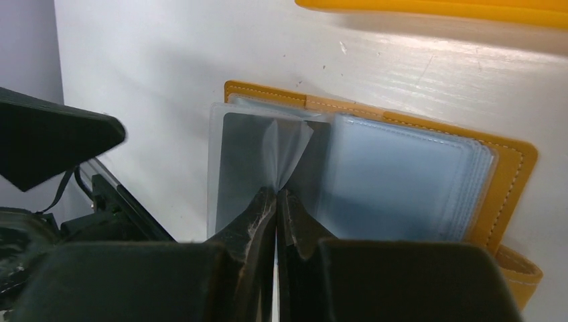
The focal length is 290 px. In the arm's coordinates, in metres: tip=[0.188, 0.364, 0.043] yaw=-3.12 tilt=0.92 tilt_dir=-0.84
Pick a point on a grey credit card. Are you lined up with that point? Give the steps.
Grey credit card: pixel (244, 164)
Spot straight below the gripper: (276, 195)
Error right in the image ~ -0.011 m
Error up in the image ~ 0.016 m
Image right, in the arm's axes = (cos(yaw), sin(yaw)) = (cos(-3.12), sin(-3.12)) = (-1.000, -0.022)
Image up, in the arm's axes = (-sin(yaw), cos(yaw)) = (0.022, -1.000)
Move = error right * image right + error up * image up = -0.011 * (-1.000, -0.022) + 0.016 * (0.022, -1.000) = (0.011, -0.016) m
Target = tip + move = (0.188, 0.364) + (0.011, -0.016) = (0.199, 0.348) m
Length of the move = sqrt(0.011**2 + (-0.016)**2) = 0.019 m
Lined up (within 0.02 m)? 0.019 < 0.02, so yes
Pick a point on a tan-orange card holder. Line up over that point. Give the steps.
Tan-orange card holder: pixel (512, 168)
Spot straight below the gripper: (276, 195)
Error right in the image ~ 0.093 m
Error up in the image ~ 0.024 m
Image right, in the arm's axes = (cos(yaw), sin(yaw)) = (cos(-3.12), sin(-3.12)) = (-1.000, -0.022)
Image up, in the arm's axes = (-sin(yaw), cos(yaw)) = (0.022, -1.000)
Move = error right * image right + error up * image up = 0.093 * (-1.000, -0.022) + 0.024 * (0.022, -1.000) = (-0.092, -0.026) m
Target = tip + move = (0.188, 0.364) + (-0.092, -0.026) = (0.096, 0.338) m
Length of the move = sqrt((-0.092)**2 + (-0.026)**2) = 0.096 m
Lined up to begin with (within 0.02 m)? 0.096 >= 0.02, so no
